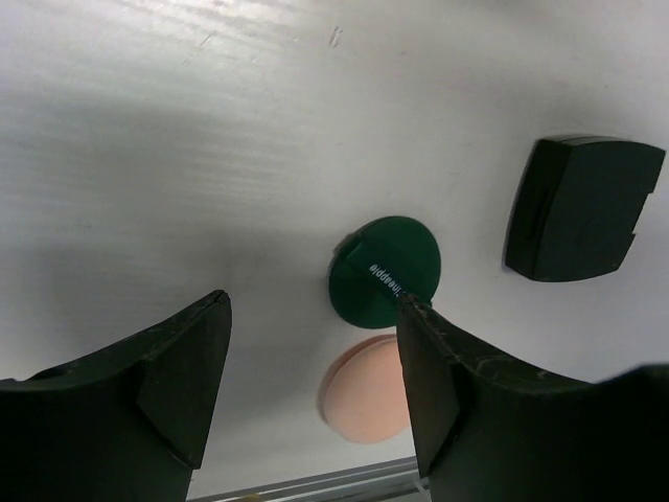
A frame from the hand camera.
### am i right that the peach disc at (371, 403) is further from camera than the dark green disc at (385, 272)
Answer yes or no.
yes

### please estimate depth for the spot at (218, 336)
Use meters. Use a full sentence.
Measured from the camera, the spot at (218, 336) is 0.133 m away.

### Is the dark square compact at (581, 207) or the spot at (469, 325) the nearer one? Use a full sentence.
Of the two, the dark square compact at (581, 207) and the spot at (469, 325), the one nearest the camera is the dark square compact at (581, 207).

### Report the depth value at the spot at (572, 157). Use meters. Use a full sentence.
The depth of the spot at (572, 157) is 0.166 m.

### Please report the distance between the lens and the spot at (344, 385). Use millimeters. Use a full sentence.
The spot at (344, 385) appears at a camera distance of 188 mm.

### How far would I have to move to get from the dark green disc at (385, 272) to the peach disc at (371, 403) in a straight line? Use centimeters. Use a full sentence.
The Euclidean distance from the dark green disc at (385, 272) to the peach disc at (371, 403) measures 7.0 cm.

